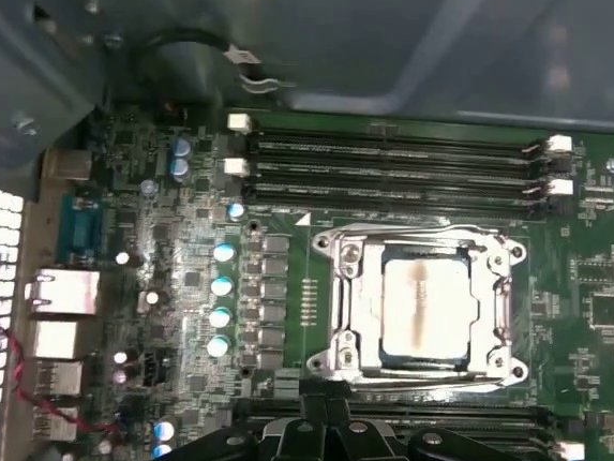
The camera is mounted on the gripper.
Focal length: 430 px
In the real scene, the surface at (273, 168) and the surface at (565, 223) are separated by 14.8 cm, point to point.
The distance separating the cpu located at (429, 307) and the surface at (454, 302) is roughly 1.2 cm.
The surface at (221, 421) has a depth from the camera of 18.1 cm.
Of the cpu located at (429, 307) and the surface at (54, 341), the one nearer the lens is the surface at (54, 341).
